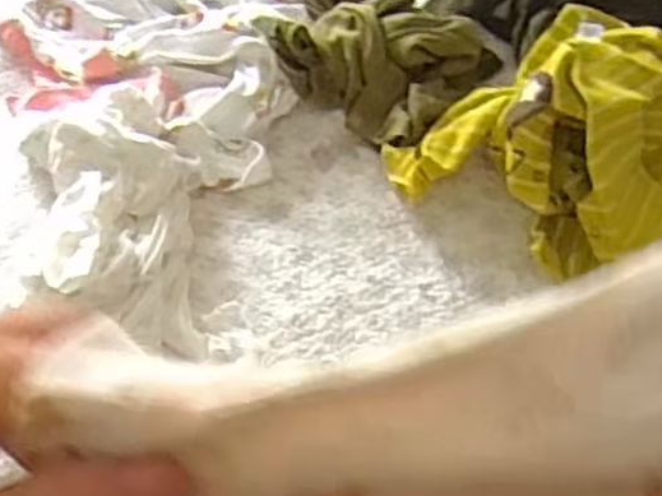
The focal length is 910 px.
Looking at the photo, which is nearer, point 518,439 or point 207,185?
point 518,439

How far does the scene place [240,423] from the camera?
7.26 inches

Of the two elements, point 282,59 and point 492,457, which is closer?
point 492,457

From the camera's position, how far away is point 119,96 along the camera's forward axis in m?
0.82

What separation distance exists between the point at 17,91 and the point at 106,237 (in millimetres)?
240

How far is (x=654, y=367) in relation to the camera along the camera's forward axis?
171 millimetres

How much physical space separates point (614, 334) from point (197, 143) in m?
0.72

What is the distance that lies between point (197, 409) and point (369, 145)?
0.73m

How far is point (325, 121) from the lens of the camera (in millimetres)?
906

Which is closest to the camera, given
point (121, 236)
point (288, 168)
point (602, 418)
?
point (602, 418)

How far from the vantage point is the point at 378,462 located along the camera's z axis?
18.1 cm

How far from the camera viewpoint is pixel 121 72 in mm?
905

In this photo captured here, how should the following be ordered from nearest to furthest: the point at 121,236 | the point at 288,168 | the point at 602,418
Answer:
the point at 602,418 → the point at 121,236 → the point at 288,168

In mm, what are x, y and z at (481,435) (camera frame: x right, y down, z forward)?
(28, 35, 177)

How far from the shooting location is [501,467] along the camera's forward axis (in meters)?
0.18

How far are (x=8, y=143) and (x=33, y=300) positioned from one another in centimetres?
19.0

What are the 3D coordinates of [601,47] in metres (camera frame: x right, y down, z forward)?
(0.235, -0.175, 0.810)

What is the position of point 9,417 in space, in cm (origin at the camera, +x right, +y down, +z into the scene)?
(-6.4, 3.4, 18.0)

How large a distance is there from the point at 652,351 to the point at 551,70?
0.65 m

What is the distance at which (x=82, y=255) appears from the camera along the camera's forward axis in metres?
0.77

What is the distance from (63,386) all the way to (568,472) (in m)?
0.10

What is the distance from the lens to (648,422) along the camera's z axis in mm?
170

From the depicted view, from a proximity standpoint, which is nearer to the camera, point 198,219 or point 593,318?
point 593,318
